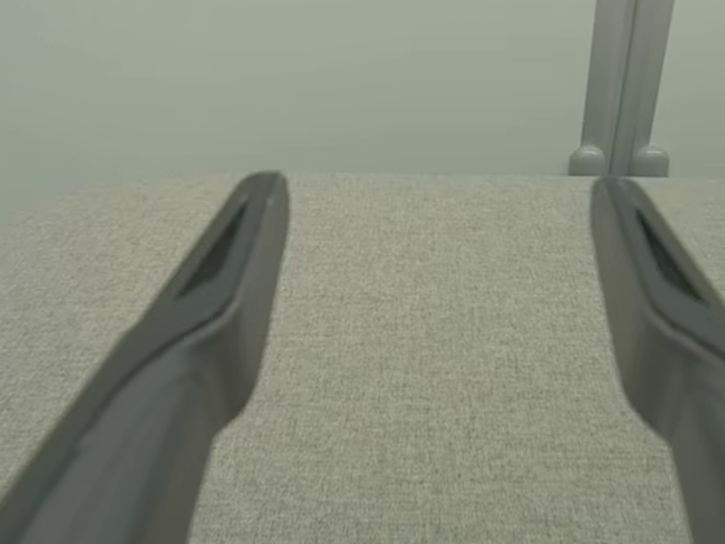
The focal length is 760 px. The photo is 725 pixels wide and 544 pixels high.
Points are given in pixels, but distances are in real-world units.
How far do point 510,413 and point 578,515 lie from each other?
4.7 cm

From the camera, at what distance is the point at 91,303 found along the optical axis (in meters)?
0.374

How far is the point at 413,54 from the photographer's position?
75.1cm

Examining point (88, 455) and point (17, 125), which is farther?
point (17, 125)

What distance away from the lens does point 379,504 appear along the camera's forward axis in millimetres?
267

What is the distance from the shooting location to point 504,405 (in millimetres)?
299

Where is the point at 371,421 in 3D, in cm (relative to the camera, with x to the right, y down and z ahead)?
(0.4, 5.5, 29.6)

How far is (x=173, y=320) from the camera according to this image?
0.082 meters

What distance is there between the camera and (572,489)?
267mm

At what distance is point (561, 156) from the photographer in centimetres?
80.2

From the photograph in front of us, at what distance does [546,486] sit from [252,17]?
1.957 ft

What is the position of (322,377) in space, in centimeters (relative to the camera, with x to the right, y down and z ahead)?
(-1.5, 4.2, 31.6)

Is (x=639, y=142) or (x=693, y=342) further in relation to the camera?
(x=639, y=142)

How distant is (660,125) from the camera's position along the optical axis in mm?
784

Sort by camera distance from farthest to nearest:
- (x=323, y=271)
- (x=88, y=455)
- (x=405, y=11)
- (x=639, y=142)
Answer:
(x=639, y=142), (x=405, y=11), (x=323, y=271), (x=88, y=455)

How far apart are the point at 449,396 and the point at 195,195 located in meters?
0.235

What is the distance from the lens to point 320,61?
2.492 ft

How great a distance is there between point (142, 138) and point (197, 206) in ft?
1.314

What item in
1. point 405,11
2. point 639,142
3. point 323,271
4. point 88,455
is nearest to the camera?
point 88,455

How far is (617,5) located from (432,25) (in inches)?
7.35

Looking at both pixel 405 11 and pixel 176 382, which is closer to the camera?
pixel 176 382

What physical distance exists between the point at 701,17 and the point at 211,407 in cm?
77.2

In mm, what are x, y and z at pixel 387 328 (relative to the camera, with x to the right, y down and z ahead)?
(12, 24, 340)
